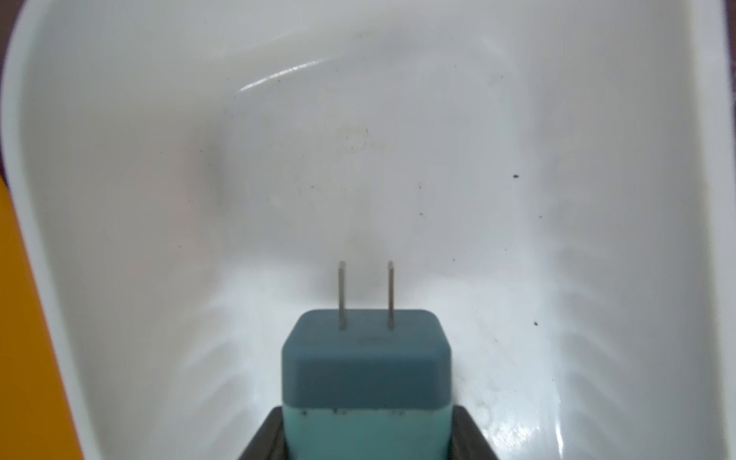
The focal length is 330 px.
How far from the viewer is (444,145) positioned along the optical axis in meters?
0.130

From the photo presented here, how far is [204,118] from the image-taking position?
0.133 m

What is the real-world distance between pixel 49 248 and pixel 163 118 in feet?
0.174

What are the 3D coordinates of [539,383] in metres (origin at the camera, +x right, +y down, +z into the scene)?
(0.070, 0.059, 0.133)

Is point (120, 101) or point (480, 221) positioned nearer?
point (120, 101)

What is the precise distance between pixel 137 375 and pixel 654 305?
0.486 ft

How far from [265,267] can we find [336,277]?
32 millimetres

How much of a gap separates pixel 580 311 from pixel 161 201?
0.158m

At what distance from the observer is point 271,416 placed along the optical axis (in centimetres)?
8.7

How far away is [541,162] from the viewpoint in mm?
122

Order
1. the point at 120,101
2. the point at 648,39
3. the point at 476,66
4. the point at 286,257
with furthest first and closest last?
the point at 286,257 → the point at 476,66 → the point at 120,101 → the point at 648,39

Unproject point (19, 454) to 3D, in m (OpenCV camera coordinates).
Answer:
(-0.124, 0.075, 0.115)

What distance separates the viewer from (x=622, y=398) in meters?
0.102

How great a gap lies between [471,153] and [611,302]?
66 millimetres

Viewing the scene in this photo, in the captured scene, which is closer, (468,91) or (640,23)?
(640,23)

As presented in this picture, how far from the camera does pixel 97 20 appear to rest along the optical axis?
8.6cm

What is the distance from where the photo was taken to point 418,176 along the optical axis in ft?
0.434

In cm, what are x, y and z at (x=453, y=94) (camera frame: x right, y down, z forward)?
(3.3, -4.9, 12.7)

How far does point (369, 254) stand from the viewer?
139 mm

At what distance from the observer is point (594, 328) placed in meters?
0.112

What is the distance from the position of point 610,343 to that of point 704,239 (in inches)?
2.01

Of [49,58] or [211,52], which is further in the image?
[211,52]

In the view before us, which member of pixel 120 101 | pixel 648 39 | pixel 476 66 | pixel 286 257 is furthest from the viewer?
pixel 286 257
